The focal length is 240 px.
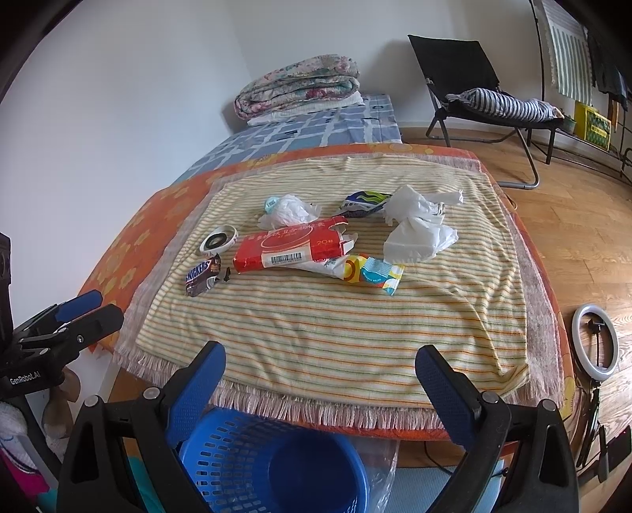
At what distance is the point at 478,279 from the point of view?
24.6 centimetres

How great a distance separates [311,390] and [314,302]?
101mm

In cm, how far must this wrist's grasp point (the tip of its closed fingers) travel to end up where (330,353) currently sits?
11.4

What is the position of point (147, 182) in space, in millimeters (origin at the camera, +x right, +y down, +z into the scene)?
(-745, -402, 816)

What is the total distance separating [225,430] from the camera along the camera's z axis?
29.0cm

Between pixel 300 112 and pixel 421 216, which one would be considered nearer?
pixel 421 216

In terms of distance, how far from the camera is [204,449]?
10.24 inches

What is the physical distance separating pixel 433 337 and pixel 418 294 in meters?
0.052

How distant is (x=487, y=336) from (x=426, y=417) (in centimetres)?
10.2

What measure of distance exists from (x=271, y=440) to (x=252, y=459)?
0.059m

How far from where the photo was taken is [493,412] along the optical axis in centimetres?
5.4

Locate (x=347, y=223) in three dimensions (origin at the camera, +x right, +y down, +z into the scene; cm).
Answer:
(4.1, -6.9, 32.7)

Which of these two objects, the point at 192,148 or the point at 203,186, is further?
the point at 192,148

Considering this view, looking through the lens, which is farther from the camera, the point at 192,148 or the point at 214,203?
the point at 192,148

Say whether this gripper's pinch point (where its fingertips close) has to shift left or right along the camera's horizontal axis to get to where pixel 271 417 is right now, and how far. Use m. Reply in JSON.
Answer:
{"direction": "left", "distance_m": 0.047}

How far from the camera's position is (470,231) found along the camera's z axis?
294 millimetres

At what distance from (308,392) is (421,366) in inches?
5.68

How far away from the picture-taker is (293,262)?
11.47 inches

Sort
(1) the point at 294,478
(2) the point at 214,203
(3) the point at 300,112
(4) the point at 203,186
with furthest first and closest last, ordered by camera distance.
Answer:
1. (3) the point at 300,112
2. (4) the point at 203,186
3. (2) the point at 214,203
4. (1) the point at 294,478

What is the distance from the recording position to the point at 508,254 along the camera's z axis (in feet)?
0.854

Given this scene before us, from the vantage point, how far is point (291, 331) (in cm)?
26.0

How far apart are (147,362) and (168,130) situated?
3.662ft

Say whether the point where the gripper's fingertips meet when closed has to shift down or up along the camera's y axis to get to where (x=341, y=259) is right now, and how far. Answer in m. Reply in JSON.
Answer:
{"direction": "up", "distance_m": 0.054}

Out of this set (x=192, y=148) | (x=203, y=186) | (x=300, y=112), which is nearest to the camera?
(x=203, y=186)

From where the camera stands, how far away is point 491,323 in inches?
8.20

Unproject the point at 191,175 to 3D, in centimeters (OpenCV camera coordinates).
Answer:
(-54.9, -43.4, 89.5)

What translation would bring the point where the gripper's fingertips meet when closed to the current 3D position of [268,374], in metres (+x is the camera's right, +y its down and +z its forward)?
(-0.051, 0.066, 0.101)
